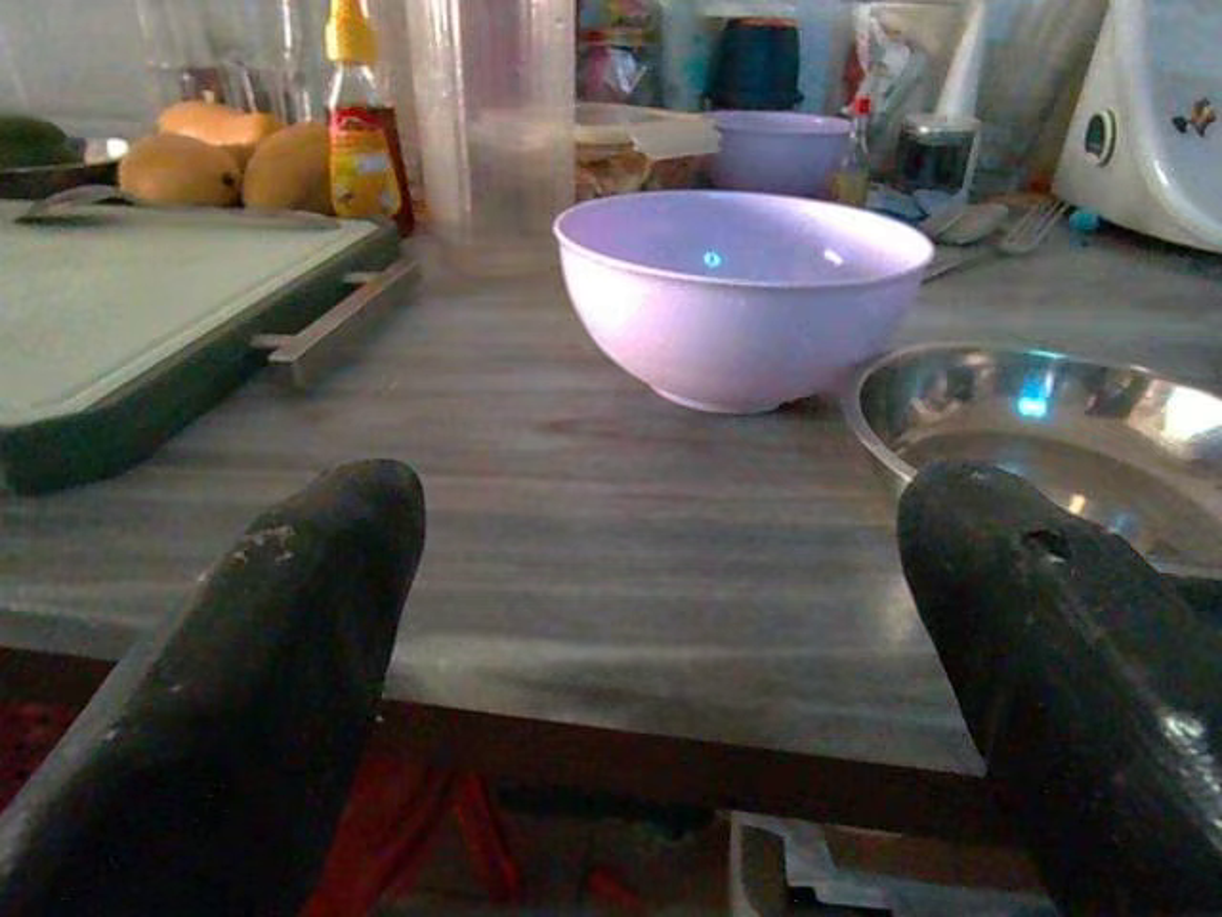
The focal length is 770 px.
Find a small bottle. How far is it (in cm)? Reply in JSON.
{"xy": [367, 157], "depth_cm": 47.0}
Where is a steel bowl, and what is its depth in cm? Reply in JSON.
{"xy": [1117, 444], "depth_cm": 25.4}
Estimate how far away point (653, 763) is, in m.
0.176
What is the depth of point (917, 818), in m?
0.171
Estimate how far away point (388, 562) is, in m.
0.087
